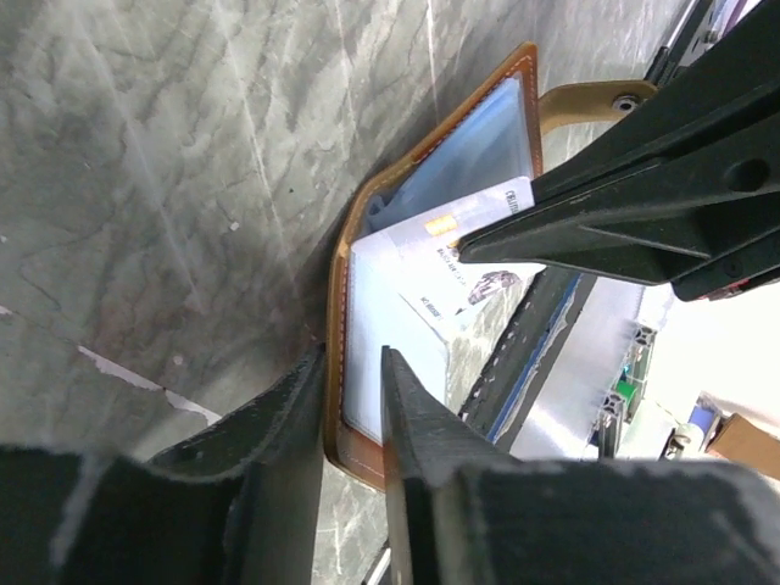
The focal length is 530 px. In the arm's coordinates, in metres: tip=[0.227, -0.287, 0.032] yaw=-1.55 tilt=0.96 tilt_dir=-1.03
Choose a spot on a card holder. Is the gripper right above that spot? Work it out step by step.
Card holder: at (401, 194)
Spot straight below the gripper: (353, 356)
Error right in the picture ≈ 0.044 m
Error up in the picture ≈ 0.034 m
Picture right, in the arm's axes = (cos(yaw), sin(yaw)) = (cos(-1.55), sin(-1.55)) = (0.021, -1.000)
Picture up, in the arm's axes = (-sin(yaw), cos(yaw)) = (1.000, 0.021)
Move = error right * picture right + error up * picture up = 0.044 * (0.021, -1.000) + 0.034 * (1.000, 0.021) = (0.035, -0.043) m
New position = tip + move = (0.227, -0.287) + (0.035, -0.043) = (0.262, -0.330) m
Distance to move = sqrt(0.035^2 + (-0.043)^2) = 0.055 m
Lined up (within 0.02 m)? 0.055 >= 0.02, so no
